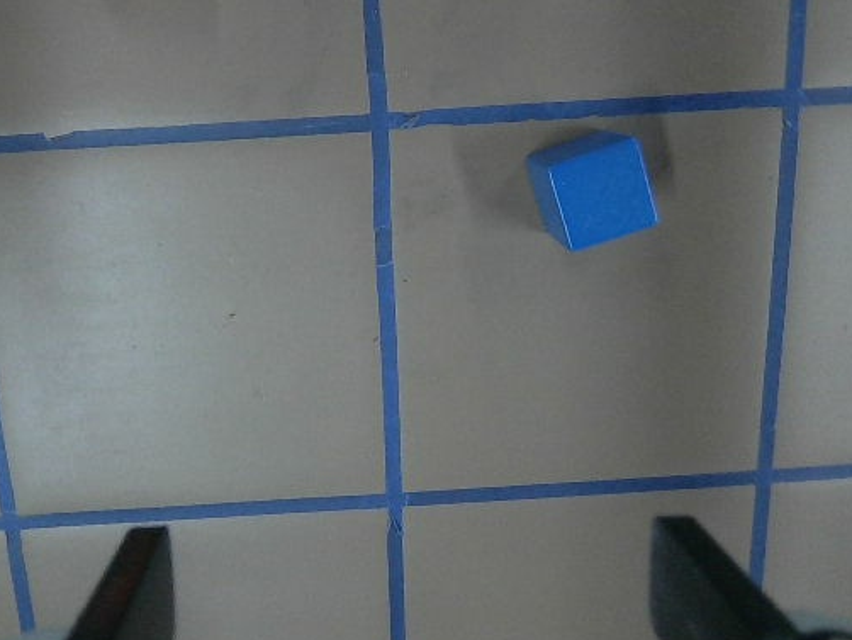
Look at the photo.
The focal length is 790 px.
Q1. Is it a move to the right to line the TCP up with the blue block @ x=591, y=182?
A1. Yep

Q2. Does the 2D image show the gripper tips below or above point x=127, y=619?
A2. Above

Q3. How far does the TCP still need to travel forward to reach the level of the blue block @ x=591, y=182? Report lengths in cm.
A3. 25.9

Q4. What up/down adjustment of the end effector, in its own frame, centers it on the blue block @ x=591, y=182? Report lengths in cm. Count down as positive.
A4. -7.0

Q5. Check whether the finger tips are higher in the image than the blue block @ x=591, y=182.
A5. Nope

